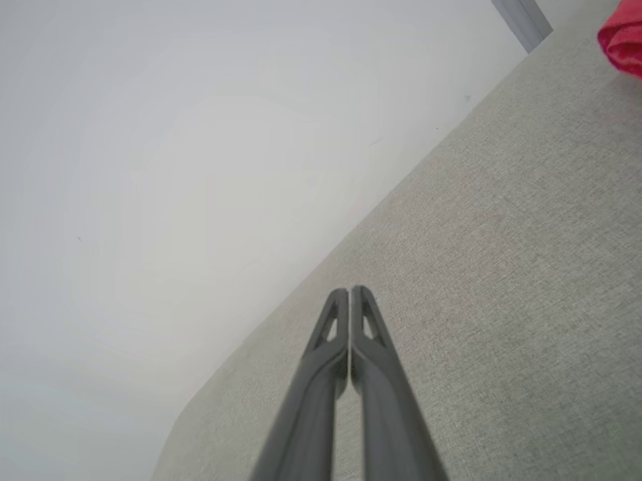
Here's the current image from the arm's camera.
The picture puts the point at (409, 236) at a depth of 307 mm.
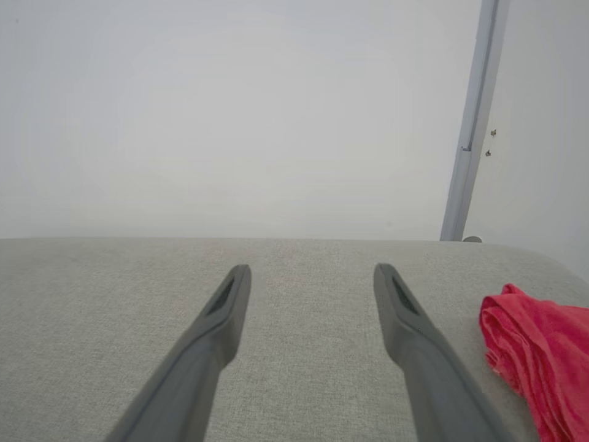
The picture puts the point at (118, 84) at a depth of 554 mm.
